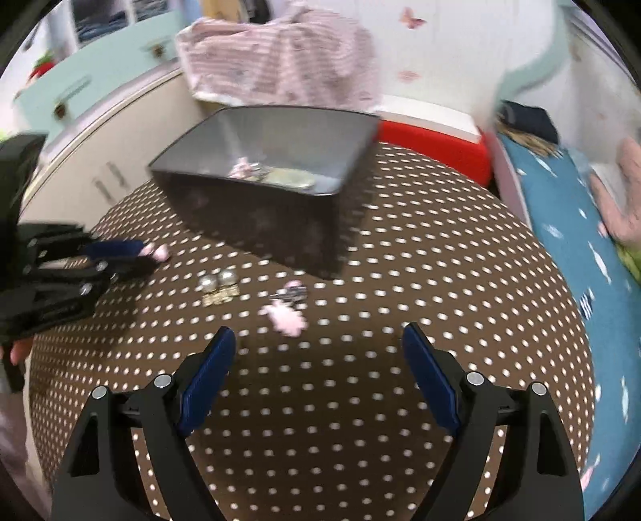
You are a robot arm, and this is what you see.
**Question:** Measured from the camera, is the spot at x=210, y=439 farther than the spot at x=469, y=332? Return a boolean.
**Answer:** false

**Question:** Measured from the camera, is the spot at x=401, y=240 farther than the dark metal tin at pixel x=257, y=216? Return a boolean.
**Answer:** true

**Question:** Measured from the camera, is the spot at x=114, y=340 farther than the spot at x=457, y=173? Return a boolean.
**Answer:** false

